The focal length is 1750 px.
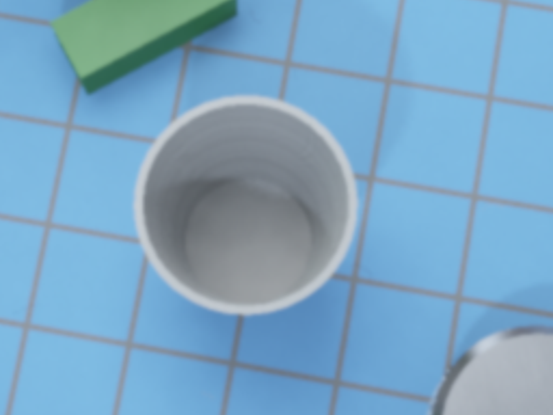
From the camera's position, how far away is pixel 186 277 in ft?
2.244

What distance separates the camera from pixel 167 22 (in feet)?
2.348

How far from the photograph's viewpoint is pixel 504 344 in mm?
682

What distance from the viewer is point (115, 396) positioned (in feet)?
2.337

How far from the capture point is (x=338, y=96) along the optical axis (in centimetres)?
73.8
